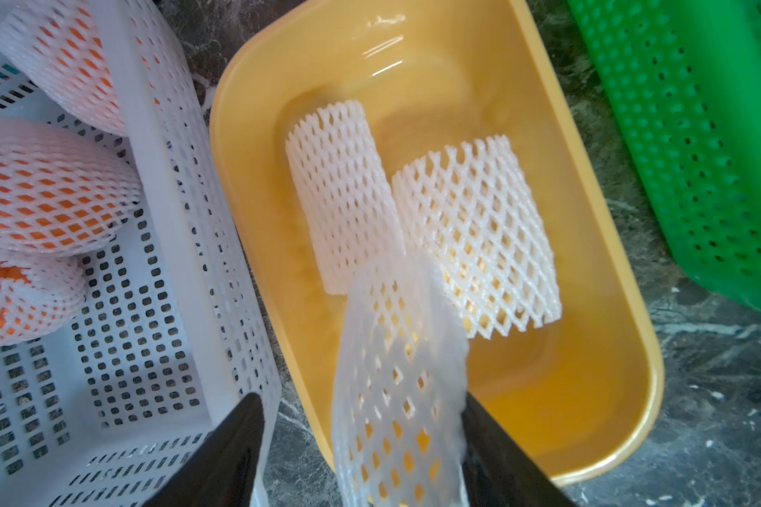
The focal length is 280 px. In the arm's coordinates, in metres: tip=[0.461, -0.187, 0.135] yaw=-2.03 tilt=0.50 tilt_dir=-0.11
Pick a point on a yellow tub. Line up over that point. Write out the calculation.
Yellow tub: at (445, 69)
Spot straight below the gripper: (384, 319)
Gap right in the image ~ 0.041 m
Gap up in the image ~ 0.158 m
Image right, in the arm's axes = (cos(yaw), sin(yaw)) = (cos(-2.03), sin(-2.03)) = (-0.443, -0.896)
Image up, in the arm's axes = (-sin(yaw), cos(yaw)) = (0.896, -0.443)
Move = gap right * image right + gap up * image up = 0.041 * (-0.443, -0.896) + 0.158 * (0.896, -0.443) = (0.123, -0.107) m
Goal = tip + move = (0.461, -0.187) + (0.123, -0.107) = (0.584, -0.294) m
Distance to move = sqrt(0.123**2 + (-0.107)**2) = 0.163 m
Lined up before moving (within 0.02 m)? 0.163 >= 0.02, so no
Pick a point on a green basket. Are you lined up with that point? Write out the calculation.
Green basket: at (679, 55)
Spot straight below the gripper: (384, 319)
Gap right in the image ~ 0.122 m
Gap up in the image ~ 0.119 m
Image right, in the arm's axes = (cos(yaw), sin(yaw)) = (cos(-2.03), sin(-2.03)) = (-0.443, -0.896)
Image up, in the arm's axes = (-sin(yaw), cos(yaw)) = (0.896, -0.443)
Move = gap right * image right + gap up * image up = 0.122 * (-0.443, -0.896) + 0.119 * (0.896, -0.443) = (0.053, -0.162) m
Goal = tip + move = (0.461, -0.187) + (0.053, -0.162) = (0.514, -0.349) m
Distance to move = sqrt(0.053**2 + (-0.162)**2) = 0.170 m
Lined up (within 0.02 m)? 0.170 >= 0.02, so no
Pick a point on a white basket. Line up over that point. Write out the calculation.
White basket: at (87, 409)
Spot straight below the gripper: (384, 319)
Gap right in the image ~ -0.265 m
Gap up in the image ~ -0.086 m
Image right, in the arm's axes = (cos(yaw), sin(yaw)) = (cos(-2.03), sin(-2.03)) = (-0.443, -0.896)
Image up, in the arm's axes = (-sin(yaw), cos(yaw)) = (0.896, -0.443)
Move = gap right * image right + gap up * image up = -0.265 * (-0.443, -0.896) + (-0.086) * (0.896, -0.443) = (0.040, 0.276) m
Goal = tip + move = (0.461, -0.187) + (0.040, 0.276) = (0.501, 0.089) m
Distance to move = sqrt(0.040**2 + 0.276**2) = 0.279 m
Lined up before moving (within 0.02 m)? 0.279 >= 0.02, so no
